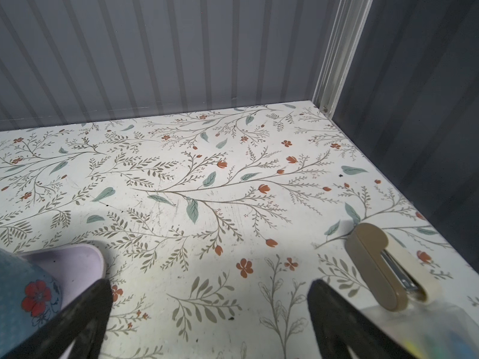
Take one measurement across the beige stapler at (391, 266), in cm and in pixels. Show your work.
Real size ~ 4.5 cm
Opposite edges: (368, 287), (408, 252)
Size in pixels = sqrt((408 - 368)**2 + (287 - 252)**2) = 53 px
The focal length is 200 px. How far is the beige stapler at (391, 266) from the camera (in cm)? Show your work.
Distance from the camera = focal length * real size / size in pixels = 200 * 4.5 / 53 = 17.0 cm
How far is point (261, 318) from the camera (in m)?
0.171
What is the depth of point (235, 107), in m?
0.470
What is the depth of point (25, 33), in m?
0.358
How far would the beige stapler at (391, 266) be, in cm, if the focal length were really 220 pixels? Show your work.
Distance from the camera = focal length * real size / size in pixels = 220 * 4.5 / 53 = 18.7 cm
